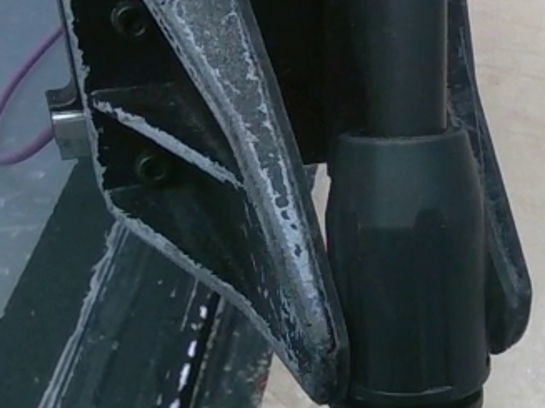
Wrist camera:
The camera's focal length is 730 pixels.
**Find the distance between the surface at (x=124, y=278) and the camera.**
39.9 cm

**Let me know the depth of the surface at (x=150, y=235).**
14.8 cm

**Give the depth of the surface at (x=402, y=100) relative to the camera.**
10.2 cm

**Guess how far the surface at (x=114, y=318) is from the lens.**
38.5 cm

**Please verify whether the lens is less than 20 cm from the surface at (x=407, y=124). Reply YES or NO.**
YES

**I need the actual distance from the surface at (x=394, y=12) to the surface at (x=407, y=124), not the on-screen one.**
1.5 cm

